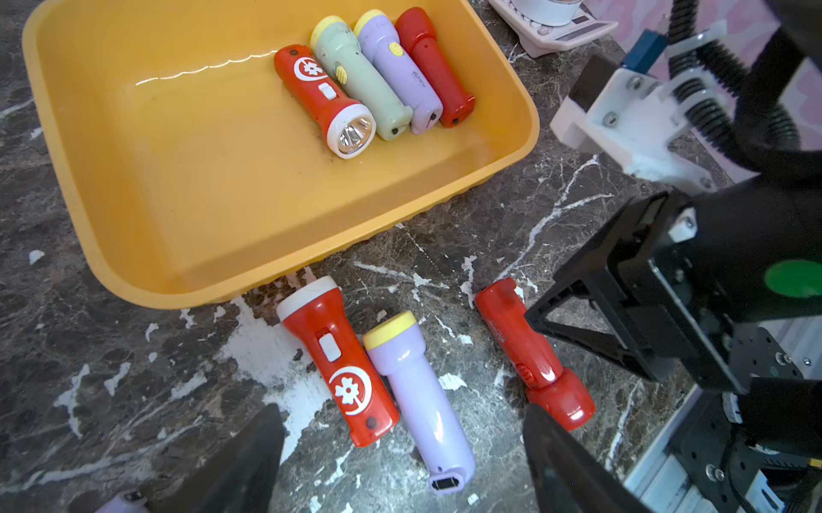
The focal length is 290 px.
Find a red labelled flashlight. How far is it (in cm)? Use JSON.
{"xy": [558, 390], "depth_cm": 22.8}
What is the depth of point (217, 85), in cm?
28.1
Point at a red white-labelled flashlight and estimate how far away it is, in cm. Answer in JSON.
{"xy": [343, 118], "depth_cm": 24.3}
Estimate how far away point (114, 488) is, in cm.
19.0
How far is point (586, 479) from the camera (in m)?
0.065
